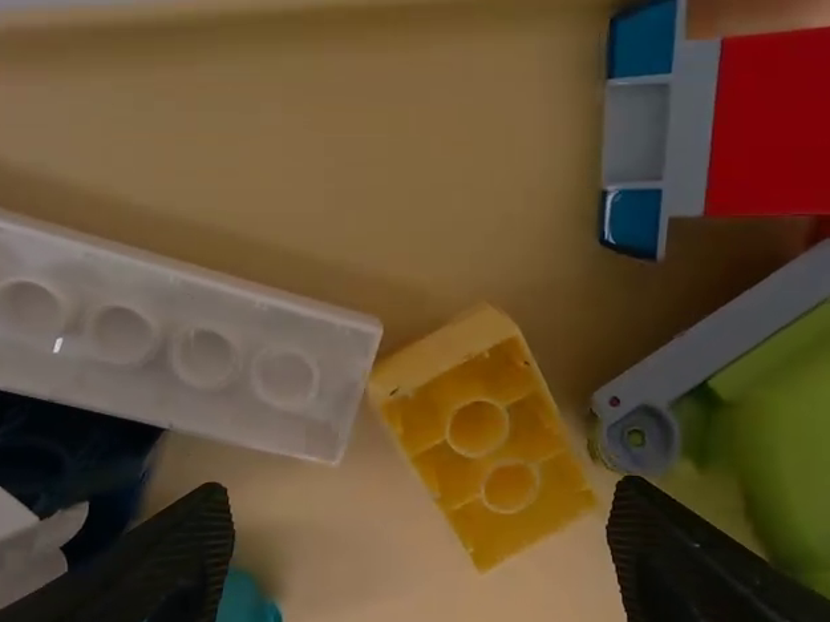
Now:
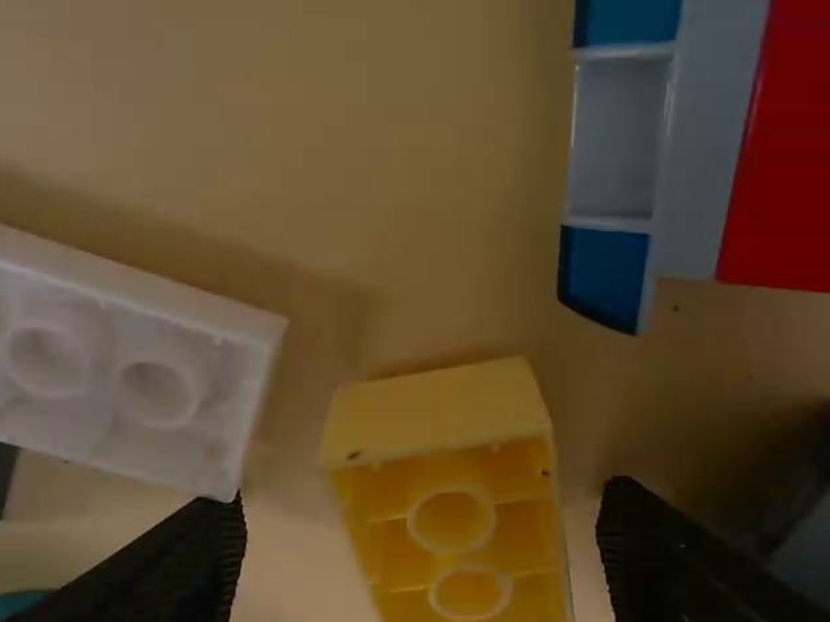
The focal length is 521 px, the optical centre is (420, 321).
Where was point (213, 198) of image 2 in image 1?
[318, 231]
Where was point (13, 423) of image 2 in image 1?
[175, 414]
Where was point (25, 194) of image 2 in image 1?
[179, 241]
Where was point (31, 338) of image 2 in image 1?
[193, 342]
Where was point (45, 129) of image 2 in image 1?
[200, 193]
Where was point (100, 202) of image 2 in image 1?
[234, 242]
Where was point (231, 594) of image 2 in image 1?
on the gripper
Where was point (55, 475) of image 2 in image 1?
[175, 478]
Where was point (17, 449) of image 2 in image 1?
[146, 458]
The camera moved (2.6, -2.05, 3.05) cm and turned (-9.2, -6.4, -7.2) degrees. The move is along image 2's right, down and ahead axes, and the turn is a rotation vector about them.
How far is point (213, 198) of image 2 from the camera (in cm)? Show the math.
Match in image 1: (318, 231)
Lens distortion: small
Corrected for the turn = (318, 231) rotated by (9.2, 6.4, 7.2) degrees = (392, 135)
Disparity in x = 392 - 213 = 179 px
Pixels from centre = 392 - 420 = -28 px
Depth = (focal length × move right - pixels from centre × move ahead) / disparity = (521 × 2.6 - (-28) × 3.05) / 179 = (1354.6 - (-85.4)) / 179 = 1440 / 179 = 8.0 cm
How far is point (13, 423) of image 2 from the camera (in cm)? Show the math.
Match in image 1: (175, 414)
Lens distortion: small
Corrected for the turn = (175, 414) rotated by (9.2, 6.4, 7.2) degrees = (241, 301)
Disparity in x = 241 - 13 = 228 px
Pixels from centre = 241 - 420 = -179 px
Depth = (focal length × move right - pixels from centre × move ahead) / disparity = (521 × 2.6 - (-179) × 3.05) / 228 = (1354.6 - (-545.95)) / 228 = 1900.55 / 228 = 8.3 cm
